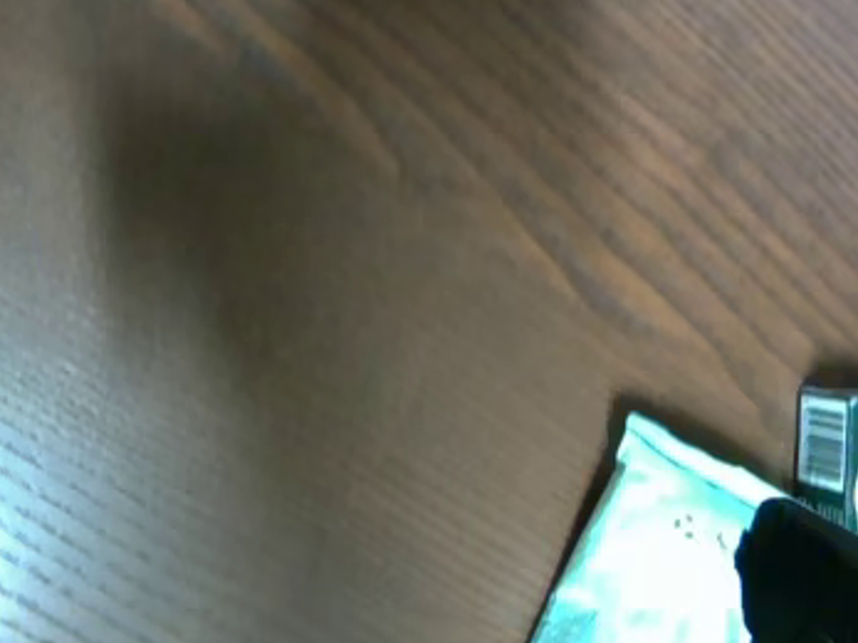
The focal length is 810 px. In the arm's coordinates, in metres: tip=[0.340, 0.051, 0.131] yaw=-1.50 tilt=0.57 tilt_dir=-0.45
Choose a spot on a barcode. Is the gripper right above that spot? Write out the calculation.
Barcode: at (824, 411)
Spot straight below the gripper: (195, 392)
Offset right in the image ≈ 0.217 m
Offset up in the image ≈ -0.011 m
Image right, in the arm's axes = (cos(yaw), sin(yaw)) = (cos(-1.50), sin(-1.50)) = (0.071, -0.997)
Image up, in the arm's axes = (-sin(yaw), cos(yaw)) = (0.997, 0.071)
Move = offset right · image right + offset up · image up = 0.217 · (0.071, -0.997) + (-0.011) · (0.997, 0.071) = (0.004, -0.217) m
Goal = tip + move = (0.340, 0.051) + (0.004, -0.217) = (0.344, -0.166) m
Distance to move = √(0.004² + (-0.217)²) = 0.217 m
Lined up (within 0.02 m)? 0.217 ≥ 0.02, so no
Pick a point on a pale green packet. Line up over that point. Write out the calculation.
Pale green packet: at (644, 636)
Spot straight below the gripper: (195, 392)
Offset right in the image ≈ 0.130 m
Offset up in the image ≈ -0.073 m
Image right, in the arm's axes = (cos(yaw), sin(yaw)) = (cos(-1.50), sin(-1.50)) = (0.071, -0.997)
Image up, in the arm's axes = (-sin(yaw), cos(yaw)) = (0.997, 0.071)
Move = offset right · image right + offset up · image up = 0.130 · (0.071, -0.997) + (-0.073) · (0.997, 0.071) = (-0.064, -0.135) m
Goal = tip + move = (0.340, 0.051) + (-0.064, -0.135) = (0.276, -0.084) m
Distance to move = √((-0.064)² + (-0.135)²) = 0.149 m
Lined up already (within 0.02 m)? 0.149 ≥ 0.02, so no
